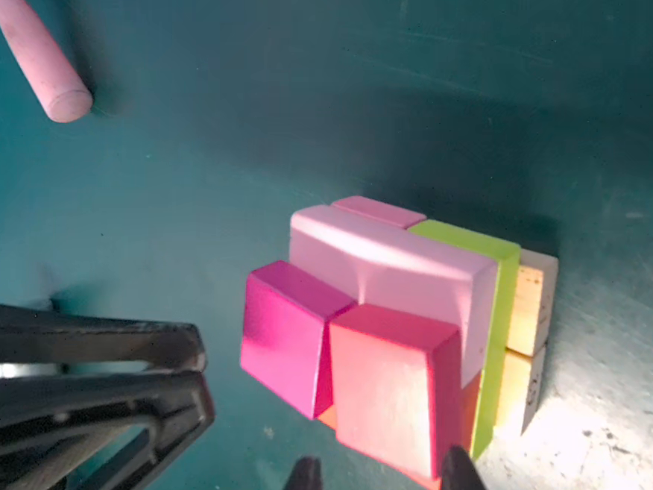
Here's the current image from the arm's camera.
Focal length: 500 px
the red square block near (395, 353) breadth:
0.032m
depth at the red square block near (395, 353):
0.116m
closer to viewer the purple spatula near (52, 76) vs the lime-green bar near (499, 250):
The lime-green bar
